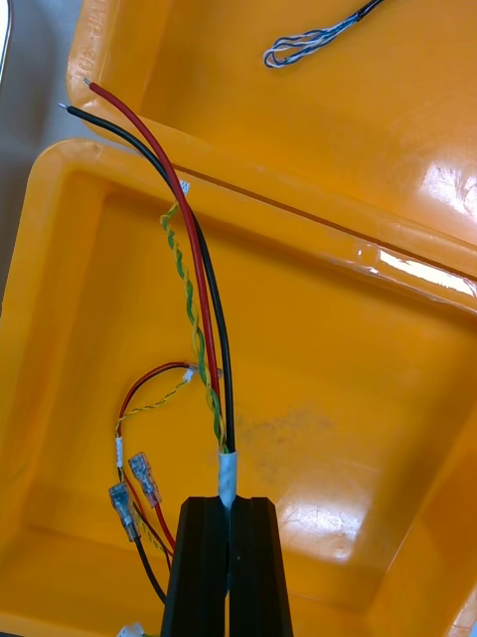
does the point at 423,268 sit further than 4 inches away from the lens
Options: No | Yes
Yes
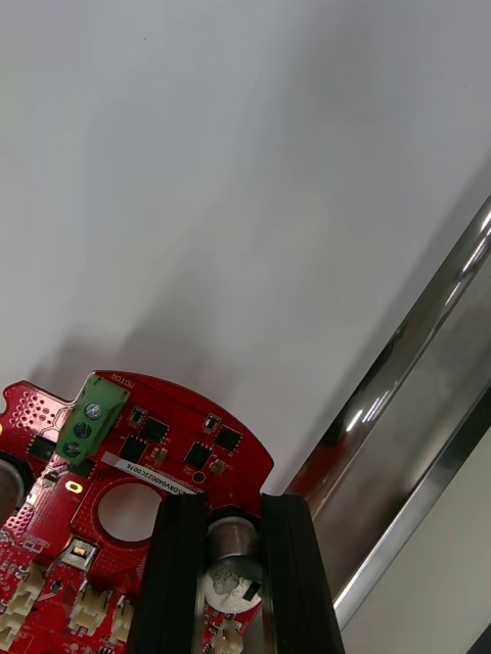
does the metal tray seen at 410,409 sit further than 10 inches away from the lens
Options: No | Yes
No
